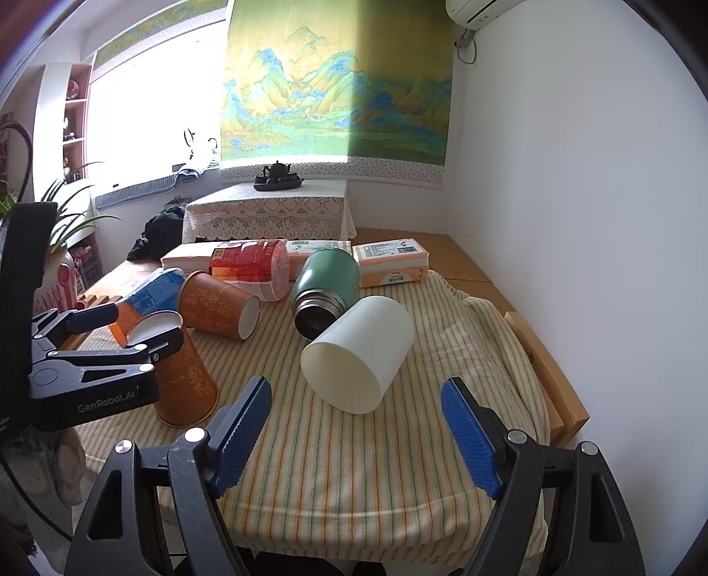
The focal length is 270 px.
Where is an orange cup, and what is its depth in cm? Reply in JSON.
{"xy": [210, 305], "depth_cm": 27.4}
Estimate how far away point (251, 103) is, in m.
1.282
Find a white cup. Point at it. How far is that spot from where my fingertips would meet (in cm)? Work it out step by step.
Where the fingertips would meet: pixel (357, 382), depth ≈ 12.9 cm
White cup: pixel (355, 359), depth ≈ 19.6 cm
Forward = object depth - fingertip depth = 19.6 - 12.9 = 6.7 cm
Right of the fingertips ≈ -0.1 cm
Down from the fingertips ≈ 0.1 cm
Straight-line distance = √(forward² + right² + down²) = √(6.7² + (-0.1)² + 0.1²) = 6.7 cm
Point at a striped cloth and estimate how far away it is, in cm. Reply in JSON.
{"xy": [379, 484], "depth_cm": 17.4}
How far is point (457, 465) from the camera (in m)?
0.184
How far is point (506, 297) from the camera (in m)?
1.076
